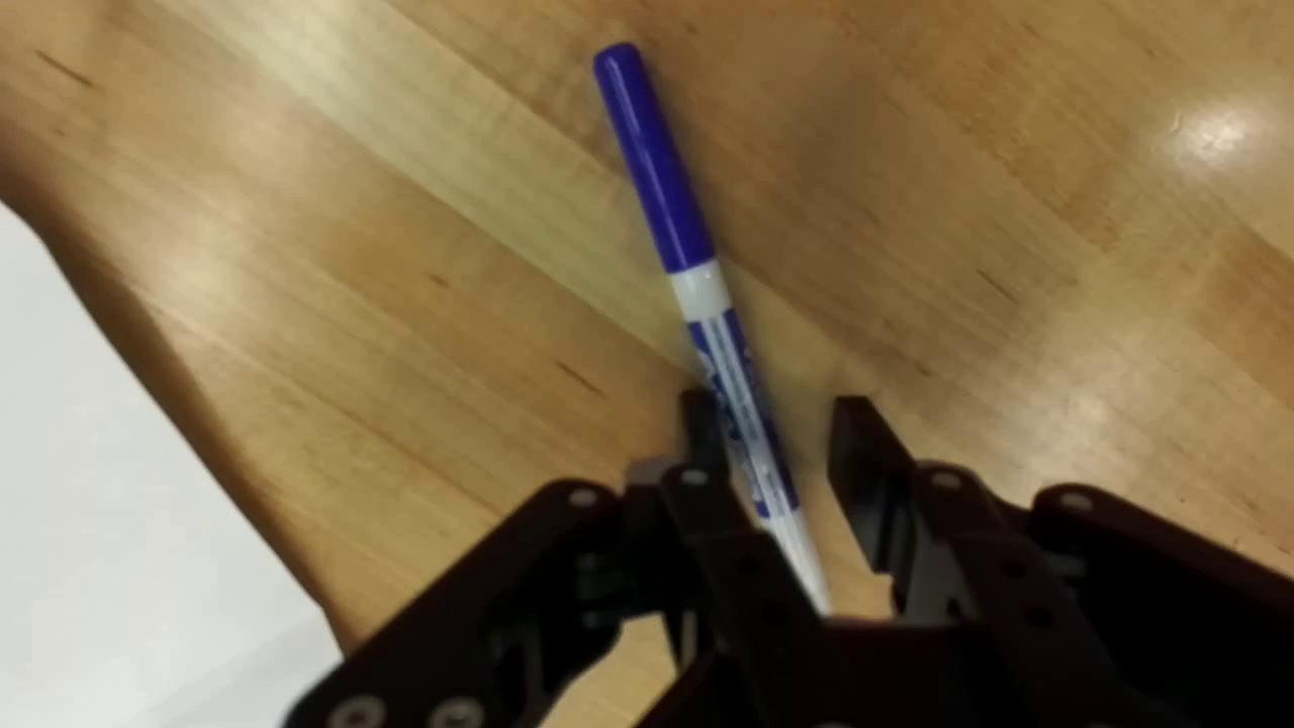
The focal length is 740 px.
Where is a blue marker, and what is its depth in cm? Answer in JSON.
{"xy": [717, 329], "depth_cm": 15.9}
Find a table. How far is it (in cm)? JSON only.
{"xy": [455, 355], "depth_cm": 16.3}
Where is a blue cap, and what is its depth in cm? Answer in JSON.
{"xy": [653, 163], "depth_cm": 15.2}
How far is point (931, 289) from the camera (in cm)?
17.0
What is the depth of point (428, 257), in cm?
16.0
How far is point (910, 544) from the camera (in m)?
0.130
